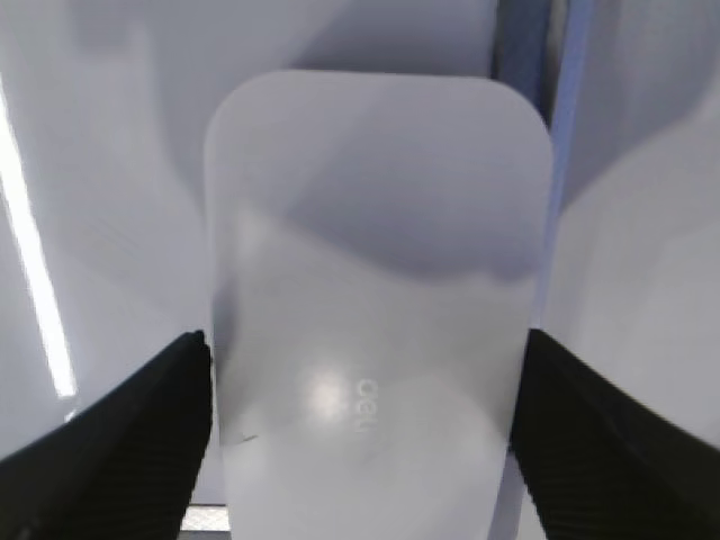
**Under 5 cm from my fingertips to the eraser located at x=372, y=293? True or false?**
true

